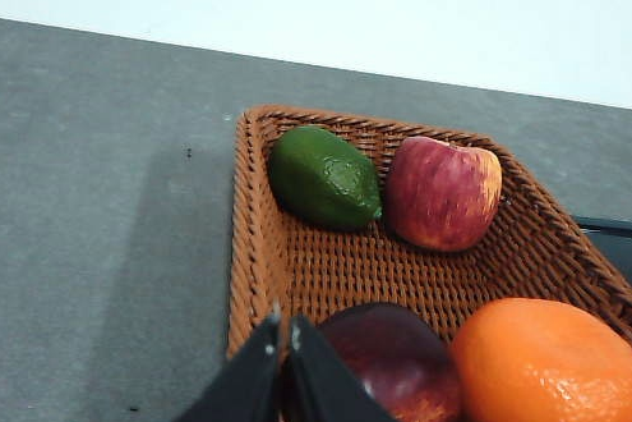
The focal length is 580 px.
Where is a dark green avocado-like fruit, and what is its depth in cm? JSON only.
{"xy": [324, 178], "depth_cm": 35.7}
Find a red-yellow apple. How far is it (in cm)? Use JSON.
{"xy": [444, 192], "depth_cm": 34.3}
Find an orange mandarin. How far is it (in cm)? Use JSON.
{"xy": [552, 385], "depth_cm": 21.5}
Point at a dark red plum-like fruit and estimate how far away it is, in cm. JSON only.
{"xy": [396, 363], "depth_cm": 20.8}
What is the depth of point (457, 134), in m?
0.427
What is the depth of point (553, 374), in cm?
21.7
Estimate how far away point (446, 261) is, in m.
0.375
